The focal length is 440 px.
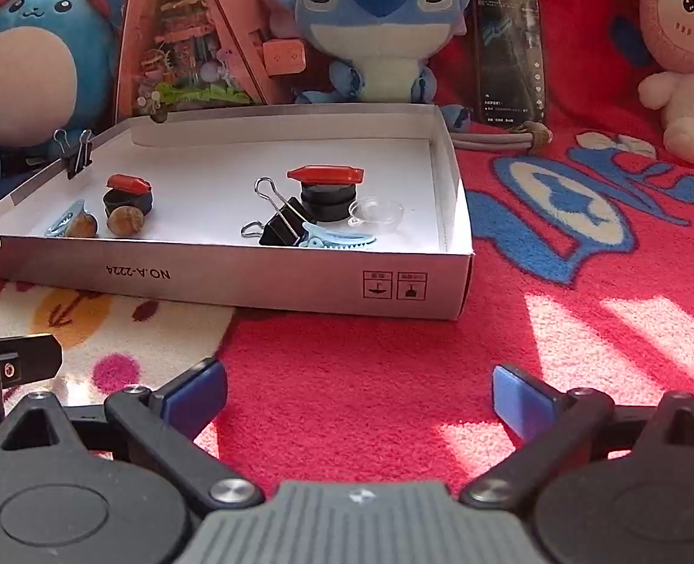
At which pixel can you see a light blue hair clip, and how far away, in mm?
(65,224), 237 mm

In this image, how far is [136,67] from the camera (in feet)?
1.193

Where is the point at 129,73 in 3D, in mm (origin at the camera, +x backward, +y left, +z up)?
(-362, 217, 201)

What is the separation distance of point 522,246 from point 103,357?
0.222m

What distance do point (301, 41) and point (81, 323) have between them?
0.311m

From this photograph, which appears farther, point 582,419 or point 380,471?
point 380,471

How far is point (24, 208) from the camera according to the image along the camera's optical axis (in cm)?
25.7

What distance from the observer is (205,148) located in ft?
1.223

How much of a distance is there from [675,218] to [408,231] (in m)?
0.198

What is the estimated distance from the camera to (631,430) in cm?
7.7

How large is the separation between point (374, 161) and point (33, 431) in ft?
0.976

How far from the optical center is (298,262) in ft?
0.593

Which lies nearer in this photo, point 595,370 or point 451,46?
point 595,370

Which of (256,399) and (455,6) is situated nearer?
(256,399)

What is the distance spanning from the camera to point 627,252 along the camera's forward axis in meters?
0.224

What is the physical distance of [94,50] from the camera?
1.123 ft

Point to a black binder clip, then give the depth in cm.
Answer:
[280, 224], 23.7 cm

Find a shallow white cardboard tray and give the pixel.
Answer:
(227,283)

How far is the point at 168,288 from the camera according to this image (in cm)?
19.9

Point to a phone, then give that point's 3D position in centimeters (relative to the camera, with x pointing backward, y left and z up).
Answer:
[509, 51], at (-39.2, -16.7, 23.7)

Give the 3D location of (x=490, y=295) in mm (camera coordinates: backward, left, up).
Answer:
(-205, -69, -7)

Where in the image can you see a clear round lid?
(378, 213)
